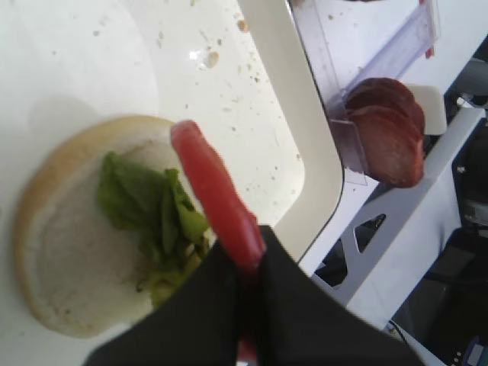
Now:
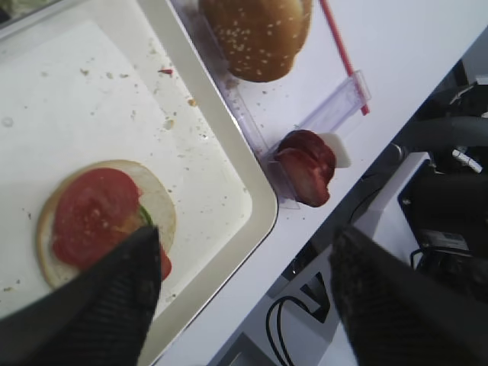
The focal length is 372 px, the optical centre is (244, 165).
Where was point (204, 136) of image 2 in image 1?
[256, 79]
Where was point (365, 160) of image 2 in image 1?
hidden
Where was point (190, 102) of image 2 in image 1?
[240, 25]
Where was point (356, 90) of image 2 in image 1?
[427, 25]
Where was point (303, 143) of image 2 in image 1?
[393, 100]
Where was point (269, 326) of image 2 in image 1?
hidden
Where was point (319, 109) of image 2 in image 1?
[387, 47]
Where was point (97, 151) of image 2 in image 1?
[104, 100]
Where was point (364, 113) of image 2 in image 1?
[428, 55]
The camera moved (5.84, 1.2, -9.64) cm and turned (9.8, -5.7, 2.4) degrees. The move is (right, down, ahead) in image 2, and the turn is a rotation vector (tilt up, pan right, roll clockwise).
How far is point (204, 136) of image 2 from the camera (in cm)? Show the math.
Same point in image 1: (256, 79)
Lens distortion: small
Corrected for the turn = (256, 79) rotated by (-9.8, 5.7, -2.4) degrees = (290, 143)
Disparity in x = 290 − 204 = 86 px
Pixels from centre = 290 − 244 = 46 px
Depth = (focal length × move right − pixels from centre × move ahead) ÷ disparity = (372 × 5.84 − 46 × (-9.64)) ÷ 86 = (2172.48 − (-443.44)) ÷ 86 = 2615.92 ÷ 86 = 30.4 cm
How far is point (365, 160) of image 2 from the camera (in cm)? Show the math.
Same point in image 1: hidden, so can't triangulate
Estimated depth ≈ 43.6 cm
